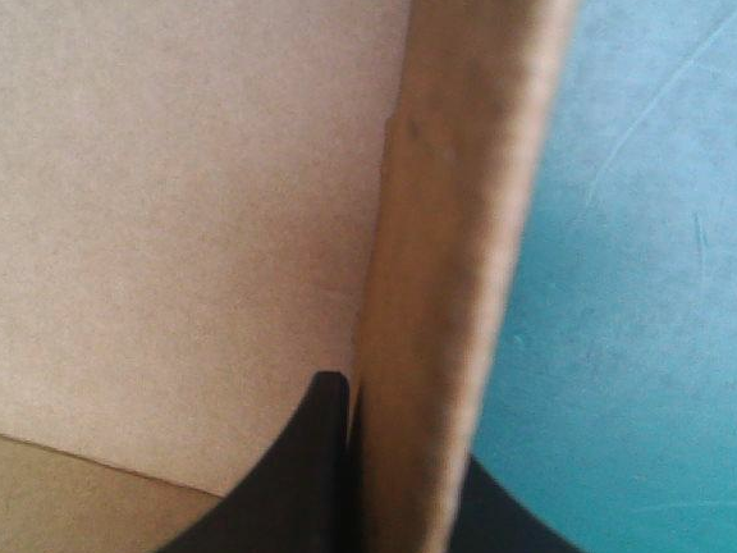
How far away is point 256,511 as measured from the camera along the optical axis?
0.245 feet

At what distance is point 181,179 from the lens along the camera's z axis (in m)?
0.152

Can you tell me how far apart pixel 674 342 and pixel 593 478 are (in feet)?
0.135

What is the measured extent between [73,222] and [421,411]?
10.7cm

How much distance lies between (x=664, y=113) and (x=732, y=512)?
10.1 centimetres

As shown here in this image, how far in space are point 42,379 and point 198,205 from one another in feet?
0.230

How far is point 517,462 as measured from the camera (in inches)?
6.60

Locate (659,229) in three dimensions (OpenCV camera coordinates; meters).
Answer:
(0.066, -0.011, 0.146)

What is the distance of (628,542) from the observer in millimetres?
170

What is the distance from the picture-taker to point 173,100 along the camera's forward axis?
0.147 meters

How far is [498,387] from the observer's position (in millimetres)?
163

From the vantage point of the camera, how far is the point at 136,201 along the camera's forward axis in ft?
0.511

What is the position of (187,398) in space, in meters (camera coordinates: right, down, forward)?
(-0.049, 0.033, 0.172)

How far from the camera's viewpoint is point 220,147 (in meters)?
0.149

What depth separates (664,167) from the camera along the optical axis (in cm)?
14.2

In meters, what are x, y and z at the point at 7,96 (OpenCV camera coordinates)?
(-0.088, -0.044, 0.152)

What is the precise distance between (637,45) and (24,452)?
0.631 ft
